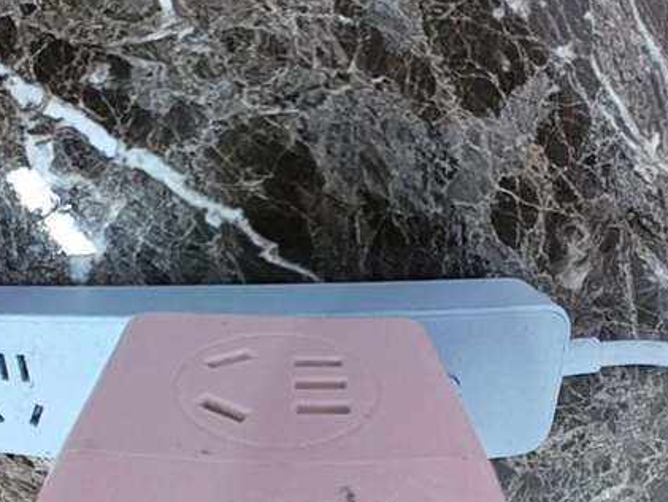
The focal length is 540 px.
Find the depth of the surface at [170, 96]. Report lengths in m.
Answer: 0.131
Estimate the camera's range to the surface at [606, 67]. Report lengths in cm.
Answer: 13.6
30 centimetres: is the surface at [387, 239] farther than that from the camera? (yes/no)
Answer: No.
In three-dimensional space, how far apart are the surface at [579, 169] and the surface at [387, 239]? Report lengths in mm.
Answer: 59
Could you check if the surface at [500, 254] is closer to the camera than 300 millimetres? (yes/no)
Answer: Yes.
